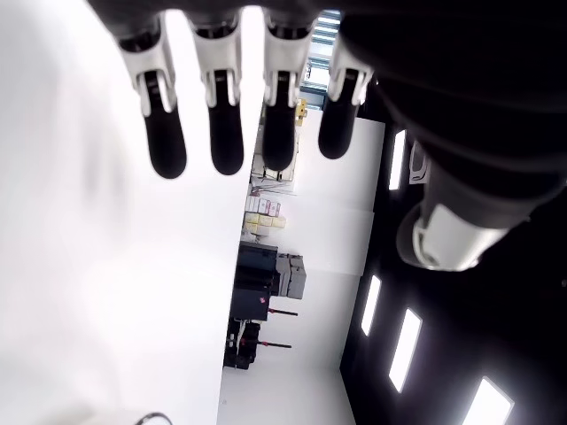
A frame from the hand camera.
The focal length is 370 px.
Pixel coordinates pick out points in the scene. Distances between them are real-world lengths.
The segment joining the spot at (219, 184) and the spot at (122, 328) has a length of twenty-five centimetres.
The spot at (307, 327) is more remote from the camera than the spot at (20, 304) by four hundred sixty-four centimetres.
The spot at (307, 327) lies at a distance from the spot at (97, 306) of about four hundred eighty centimetres.
